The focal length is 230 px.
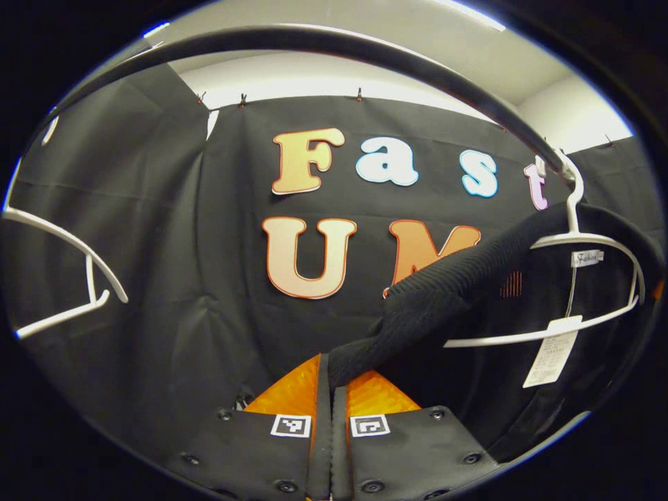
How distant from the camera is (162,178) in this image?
1.888ft

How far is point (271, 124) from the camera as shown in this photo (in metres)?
0.822

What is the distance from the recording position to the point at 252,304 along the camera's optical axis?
2.531ft

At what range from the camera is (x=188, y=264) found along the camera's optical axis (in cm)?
68.3

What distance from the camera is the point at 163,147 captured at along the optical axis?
0.562m

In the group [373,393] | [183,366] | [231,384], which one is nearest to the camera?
[373,393]

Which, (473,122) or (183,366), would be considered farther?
(473,122)

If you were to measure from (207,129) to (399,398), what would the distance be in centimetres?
123.8

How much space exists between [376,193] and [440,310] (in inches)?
27.97

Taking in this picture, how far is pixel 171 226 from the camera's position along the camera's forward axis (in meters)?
0.623

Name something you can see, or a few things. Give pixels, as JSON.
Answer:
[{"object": "empty white hanger", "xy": [72, 278]}, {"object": "rail", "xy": [374, 52]}, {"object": "black knit garment", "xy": [444, 292]}, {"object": "paper tag", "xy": [552, 359]}]

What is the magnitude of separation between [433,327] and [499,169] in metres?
1.027

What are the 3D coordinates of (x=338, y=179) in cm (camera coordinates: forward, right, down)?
(76.4, 1.7, -28.8)

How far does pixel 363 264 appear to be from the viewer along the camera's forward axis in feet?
2.494

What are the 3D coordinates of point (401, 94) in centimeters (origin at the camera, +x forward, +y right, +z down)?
(84.3, 34.9, -91.4)

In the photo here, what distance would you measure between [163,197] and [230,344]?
0.668 metres

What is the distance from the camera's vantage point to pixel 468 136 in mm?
754

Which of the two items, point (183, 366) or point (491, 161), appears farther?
point (491, 161)
